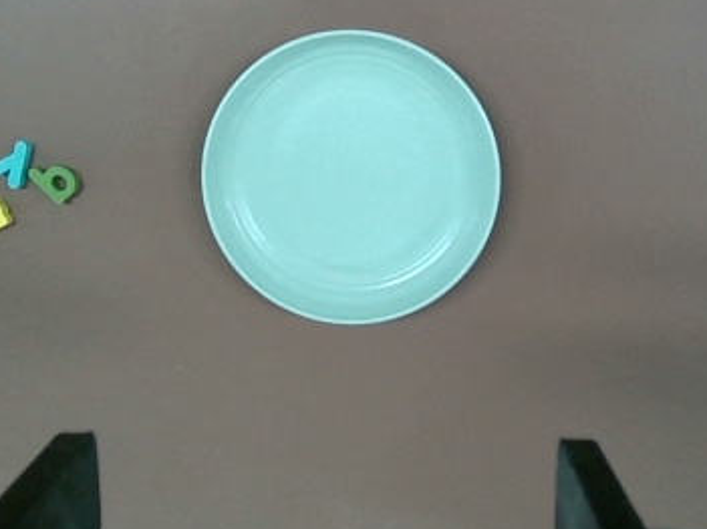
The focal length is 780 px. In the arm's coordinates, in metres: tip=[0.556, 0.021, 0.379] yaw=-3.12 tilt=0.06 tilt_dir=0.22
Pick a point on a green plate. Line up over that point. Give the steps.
Green plate: pixel (351, 178)
Where the gripper would land: (394, 189)
Error right in the image ≈ -0.030 m
Error up in the image ≈ 0.009 m
Image right, in the arm's axes = (cos(yaw), sin(yaw)) = (cos(-3.12), sin(-3.12)) = (-1.000, -0.022)
Image up, in the arm's axes = (-sin(yaw), cos(yaw)) = (0.022, -1.000)
Move = error right × image right + error up × image up = -0.030 × (-1.000, -0.022) + 0.009 × (0.022, -1.000) = (0.030, -0.008) m
Target = tip + move = (0.556, 0.021) + (0.030, -0.008) = (0.586, 0.013) m
Length of the move = √(0.030² + (-0.008)²) = 0.031 m
Lined up before the move (within 0.02 m)? 0.031 ≥ 0.02, so no
